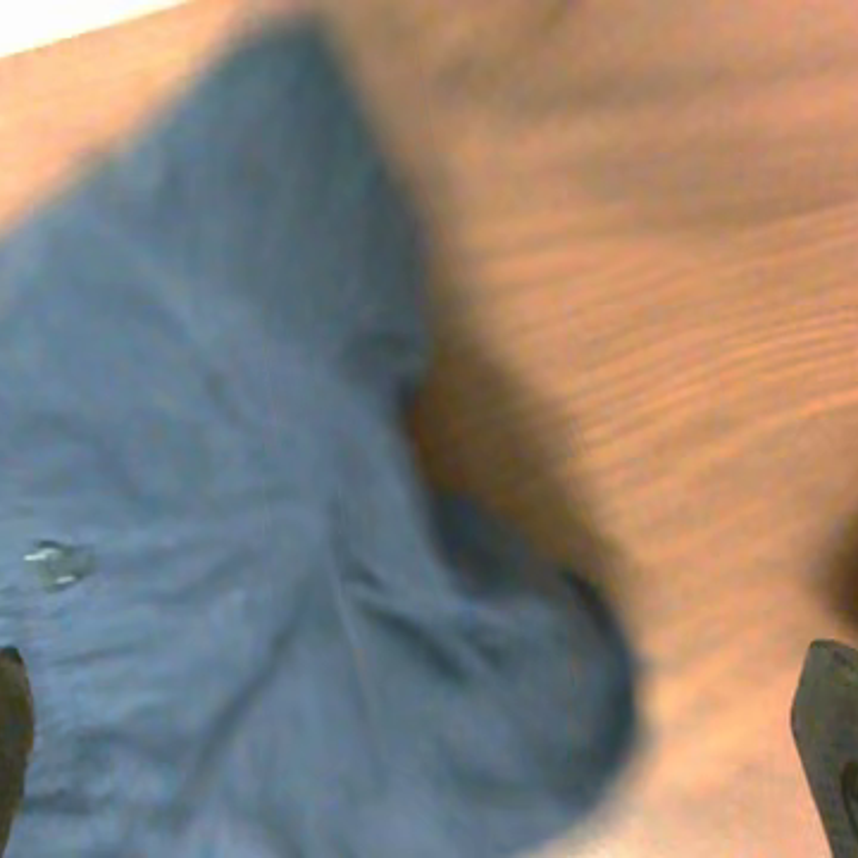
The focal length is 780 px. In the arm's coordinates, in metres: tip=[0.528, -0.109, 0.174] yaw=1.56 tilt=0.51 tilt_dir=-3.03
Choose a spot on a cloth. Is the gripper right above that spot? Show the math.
Cloth: at (77, 468)
Spot straight below the gripper: (447, 561)
Offset right in the picture ≈ -0.128 m
Offset up in the picture ≈ 0.034 m
Picture right, in the arm's axes = (cos(yaw), sin(yaw)) = (cos(1.56), sin(1.56)) = (0.011, 1.000)
Picture up, in the arm's axes = (-sin(yaw), cos(yaw)) = (-1.000, 0.011)
Move = offset right · picture right + offset up · picture up = -0.128 · (0.011, 1.000) + 0.034 · (-1.000, 0.011) = (-0.035, -0.128) m
Target = tip + move = (0.528, -0.109) + (-0.035, -0.128) = (0.493, -0.237) m
Length of the move = √((-0.035)² + (-0.128)²) = 0.133 m
Lined up (within 0.02 m)? 0.133 ≥ 0.02, so no
